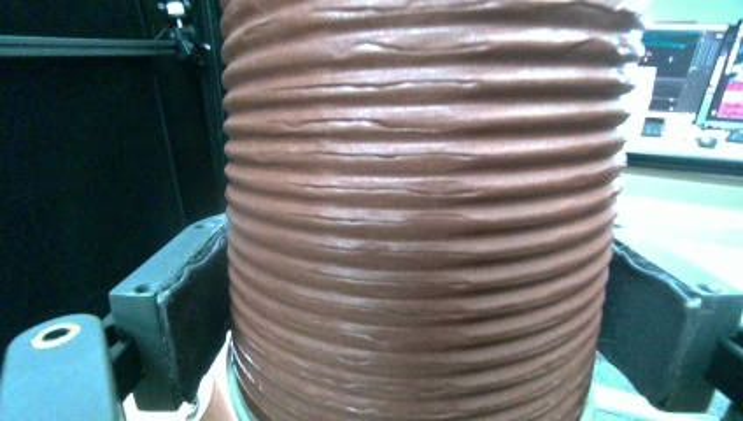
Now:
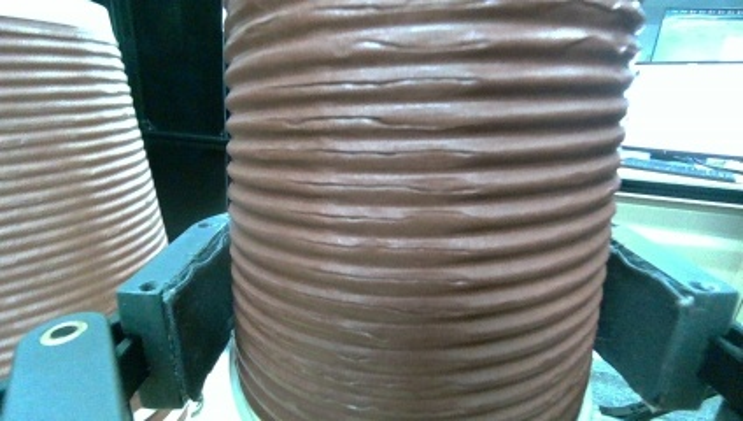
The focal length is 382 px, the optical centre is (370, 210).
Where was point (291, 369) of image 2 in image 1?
moved
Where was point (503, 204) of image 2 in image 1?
moved
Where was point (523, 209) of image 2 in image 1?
moved
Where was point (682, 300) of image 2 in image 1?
moved
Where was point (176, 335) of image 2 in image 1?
on the gripper
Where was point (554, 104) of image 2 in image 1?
moved
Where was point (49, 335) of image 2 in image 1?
on the gripper
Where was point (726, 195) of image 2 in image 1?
out of view
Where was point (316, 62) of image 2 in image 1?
moved
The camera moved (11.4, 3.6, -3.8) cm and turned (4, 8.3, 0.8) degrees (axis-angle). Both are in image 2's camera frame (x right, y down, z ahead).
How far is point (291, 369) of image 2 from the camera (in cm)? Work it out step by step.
Same point in image 1: it moved, so can't triangulate
Depth ≈ 6.2 cm
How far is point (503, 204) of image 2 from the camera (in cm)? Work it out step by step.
Same point in image 1: it moved, so can't triangulate
Depth ≈ 5.3 cm
